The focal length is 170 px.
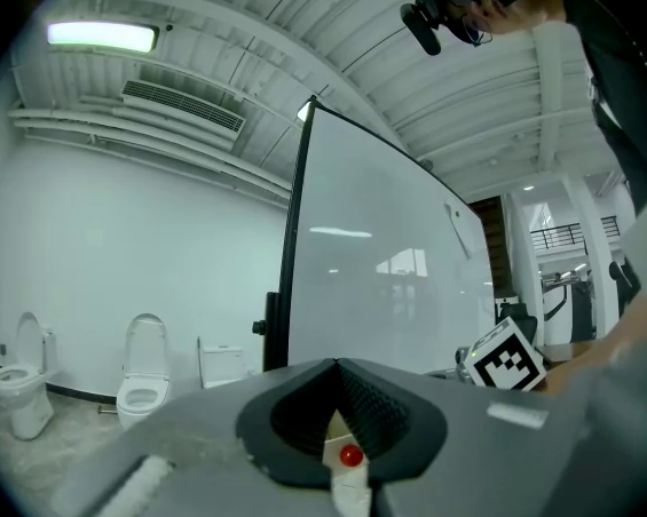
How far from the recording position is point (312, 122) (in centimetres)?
41.6

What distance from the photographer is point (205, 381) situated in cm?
124.4

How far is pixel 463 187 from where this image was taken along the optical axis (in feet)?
6.182

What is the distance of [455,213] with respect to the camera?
2.198 ft

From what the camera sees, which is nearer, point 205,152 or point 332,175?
point 332,175

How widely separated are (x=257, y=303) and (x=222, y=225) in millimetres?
999

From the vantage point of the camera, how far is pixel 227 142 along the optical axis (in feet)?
4.800

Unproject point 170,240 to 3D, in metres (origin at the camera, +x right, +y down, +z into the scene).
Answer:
(-1.664, -0.214, 1.531)

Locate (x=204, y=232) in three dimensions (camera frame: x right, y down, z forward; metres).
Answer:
(-1.346, -0.305, 1.742)

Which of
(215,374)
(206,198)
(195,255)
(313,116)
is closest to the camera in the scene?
(313,116)

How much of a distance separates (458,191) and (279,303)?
2.732m

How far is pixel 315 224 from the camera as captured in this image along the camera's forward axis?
1.115ft

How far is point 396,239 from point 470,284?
0.487 metres

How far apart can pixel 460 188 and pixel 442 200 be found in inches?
78.86

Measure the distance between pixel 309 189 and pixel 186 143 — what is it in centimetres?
189.3

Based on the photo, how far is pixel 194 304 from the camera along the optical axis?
61.07 inches

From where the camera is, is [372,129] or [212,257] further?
[212,257]

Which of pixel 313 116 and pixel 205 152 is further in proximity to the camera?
pixel 205 152

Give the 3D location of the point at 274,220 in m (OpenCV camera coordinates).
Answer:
(-0.647, -0.508, 2.215)

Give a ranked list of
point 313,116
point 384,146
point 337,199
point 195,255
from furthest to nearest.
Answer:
point 195,255, point 384,146, point 313,116, point 337,199

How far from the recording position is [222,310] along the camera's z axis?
1.694 meters

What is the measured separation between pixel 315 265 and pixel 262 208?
6.893 ft

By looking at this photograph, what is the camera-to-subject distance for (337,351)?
0.298 metres
